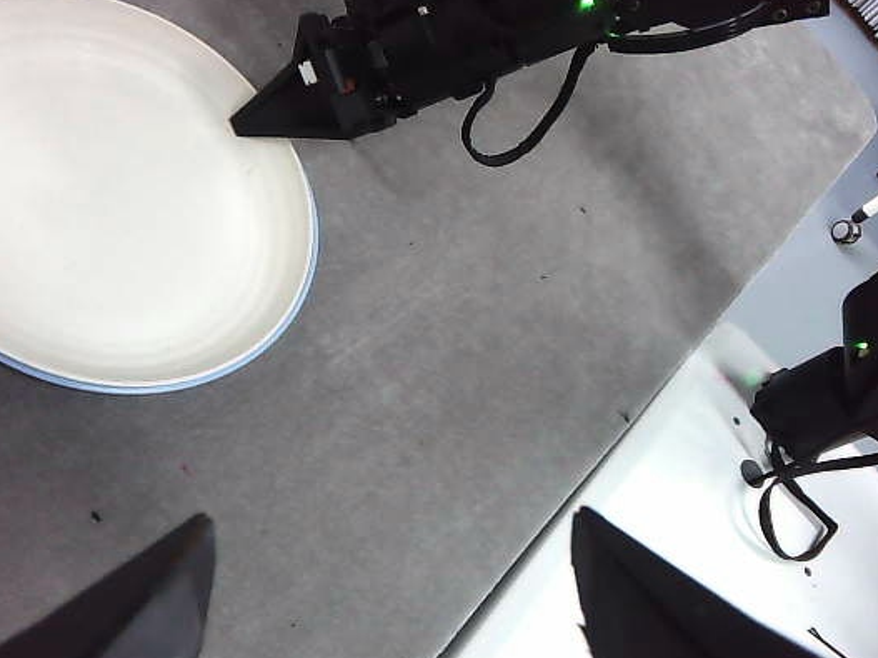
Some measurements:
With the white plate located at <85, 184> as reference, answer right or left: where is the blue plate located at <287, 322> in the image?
right
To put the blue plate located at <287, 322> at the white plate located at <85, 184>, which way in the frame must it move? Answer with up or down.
up
